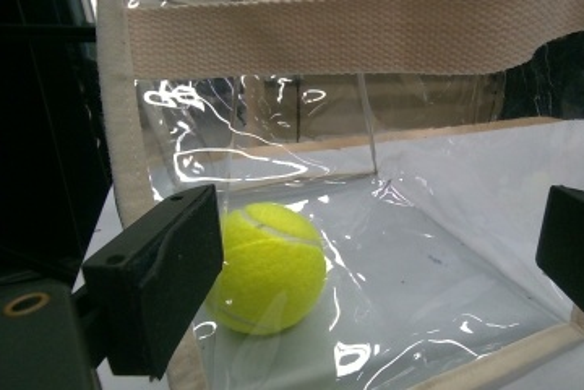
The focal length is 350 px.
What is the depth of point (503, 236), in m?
0.298
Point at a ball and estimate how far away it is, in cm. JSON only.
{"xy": [271, 268], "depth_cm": 17.8}
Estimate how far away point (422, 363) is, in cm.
18.6
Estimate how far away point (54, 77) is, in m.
1.093
